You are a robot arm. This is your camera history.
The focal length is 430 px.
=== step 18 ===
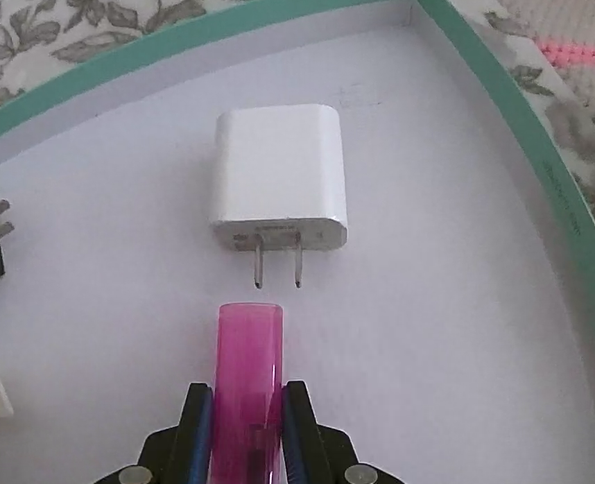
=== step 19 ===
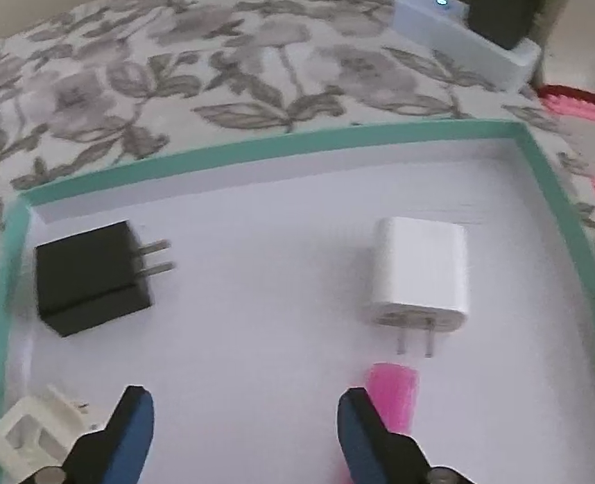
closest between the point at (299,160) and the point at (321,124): the point at (299,160)
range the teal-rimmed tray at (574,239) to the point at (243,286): 17.1cm
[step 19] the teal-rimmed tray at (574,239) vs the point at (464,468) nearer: the point at (464,468)
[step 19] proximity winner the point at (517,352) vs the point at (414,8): the point at (517,352)
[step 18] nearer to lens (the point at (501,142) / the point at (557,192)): the point at (557,192)
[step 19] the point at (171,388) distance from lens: 17.6cm
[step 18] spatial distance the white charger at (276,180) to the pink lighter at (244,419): 6.9cm
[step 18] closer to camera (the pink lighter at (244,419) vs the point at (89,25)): the pink lighter at (244,419)
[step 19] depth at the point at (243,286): 20.1cm
